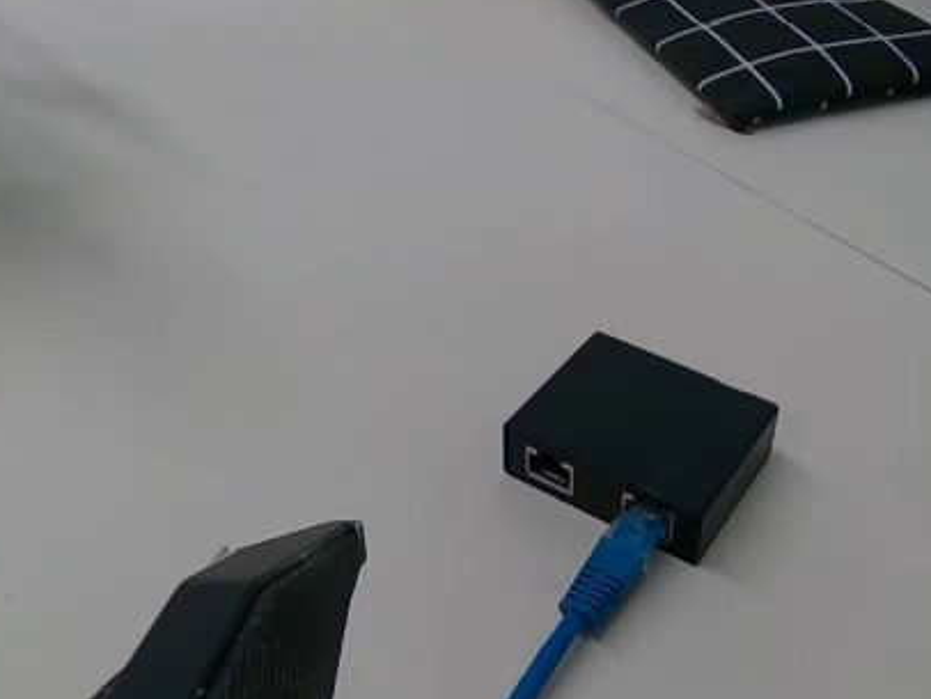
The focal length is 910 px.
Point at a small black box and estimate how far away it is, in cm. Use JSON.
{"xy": [624, 429], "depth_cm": 21.8}
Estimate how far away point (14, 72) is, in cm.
37.3
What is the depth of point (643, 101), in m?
0.376
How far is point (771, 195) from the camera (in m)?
0.332
